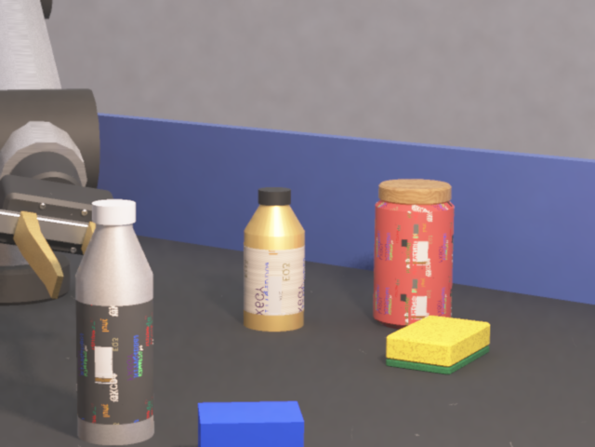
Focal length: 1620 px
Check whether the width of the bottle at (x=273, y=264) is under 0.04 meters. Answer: No
